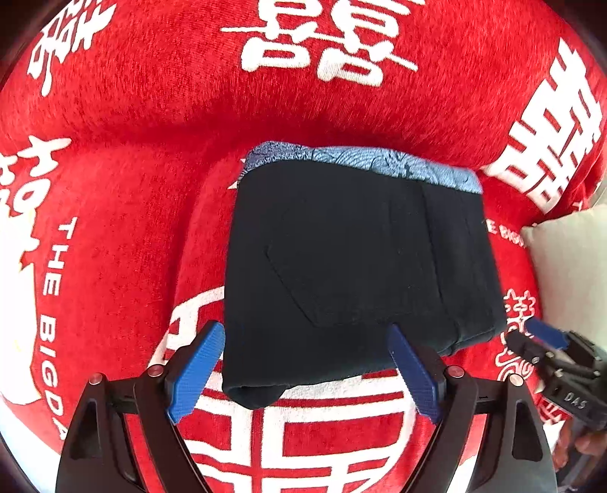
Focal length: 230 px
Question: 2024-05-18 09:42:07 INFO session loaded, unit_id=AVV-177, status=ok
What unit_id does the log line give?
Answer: AVV-177

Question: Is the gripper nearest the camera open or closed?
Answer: It is open

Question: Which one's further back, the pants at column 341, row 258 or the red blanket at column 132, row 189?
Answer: I'd go with the red blanket.

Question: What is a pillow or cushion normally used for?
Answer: It is used to support the head or body comfortably while resting.

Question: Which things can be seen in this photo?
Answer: Folded dark garment, patterned red fabric, pale cushion, grippers, part of a hand

